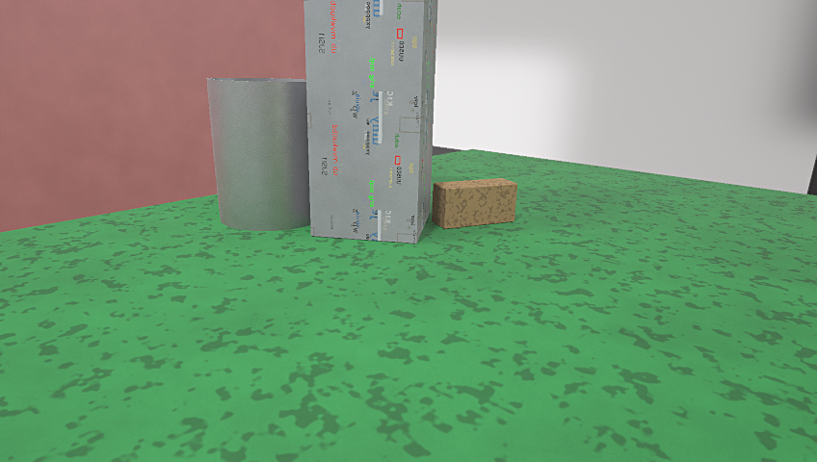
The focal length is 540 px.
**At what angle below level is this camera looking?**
~17 degrees.

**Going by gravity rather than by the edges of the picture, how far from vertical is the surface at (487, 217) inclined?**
~0 degrees.

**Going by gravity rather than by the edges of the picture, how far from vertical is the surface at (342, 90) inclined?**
~0 degrees.

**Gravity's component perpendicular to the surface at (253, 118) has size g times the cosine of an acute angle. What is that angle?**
~90 degrees.

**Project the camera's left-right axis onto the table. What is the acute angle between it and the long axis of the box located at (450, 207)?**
~24 degrees.

